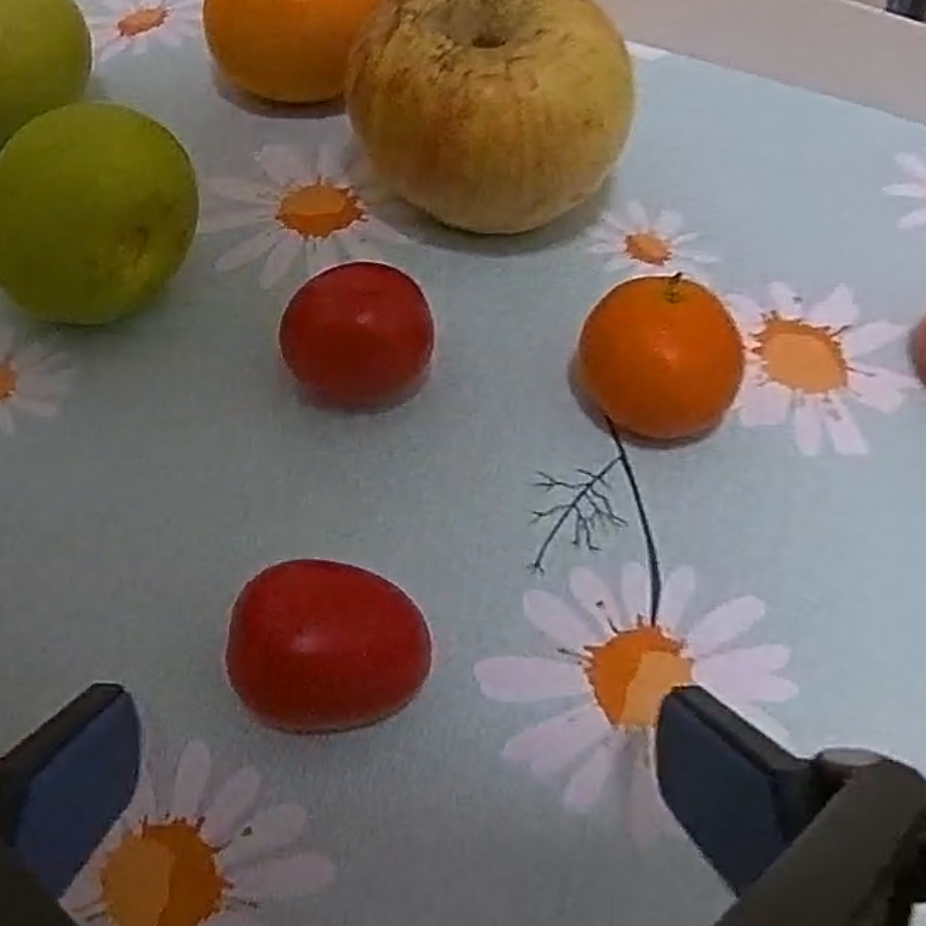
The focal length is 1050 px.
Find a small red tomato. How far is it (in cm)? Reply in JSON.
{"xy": [324, 646], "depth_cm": 17.4}
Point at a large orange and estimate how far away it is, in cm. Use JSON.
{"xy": [286, 4], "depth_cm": 28.6}
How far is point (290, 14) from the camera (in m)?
0.29
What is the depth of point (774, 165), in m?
0.30
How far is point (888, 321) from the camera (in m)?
0.26
